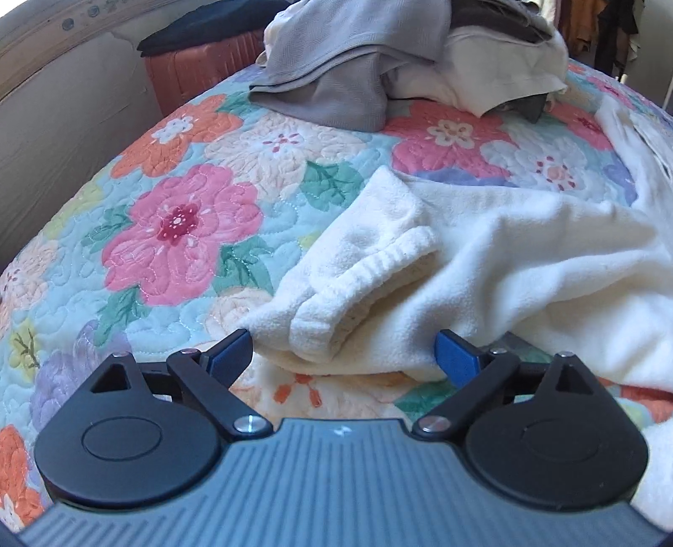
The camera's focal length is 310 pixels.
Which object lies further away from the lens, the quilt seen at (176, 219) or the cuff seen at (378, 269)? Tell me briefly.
The farther one is the quilt.
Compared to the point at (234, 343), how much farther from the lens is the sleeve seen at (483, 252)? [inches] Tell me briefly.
Estimated 1.7 inches.
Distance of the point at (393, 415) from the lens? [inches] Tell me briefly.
The camera is 5.6 inches from the point at (393, 415).
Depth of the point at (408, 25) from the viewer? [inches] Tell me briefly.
Close to 10.0 inches.
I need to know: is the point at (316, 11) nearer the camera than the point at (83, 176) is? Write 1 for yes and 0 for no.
1
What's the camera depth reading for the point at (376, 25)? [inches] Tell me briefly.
Estimated at 10.2 inches.
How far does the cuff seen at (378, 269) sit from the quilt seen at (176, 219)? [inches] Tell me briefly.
Somewhere around 8.0 inches.
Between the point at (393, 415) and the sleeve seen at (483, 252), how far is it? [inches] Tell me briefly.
I'd say 4.1 inches.
